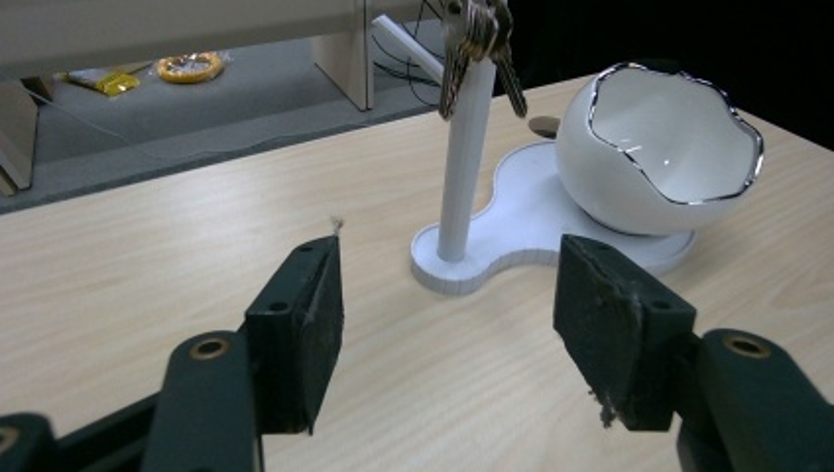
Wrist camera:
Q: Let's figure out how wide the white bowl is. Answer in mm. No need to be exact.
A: I'd estimate 125 mm.
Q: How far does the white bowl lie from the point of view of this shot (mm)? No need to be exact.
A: Somewhere near 346 mm.
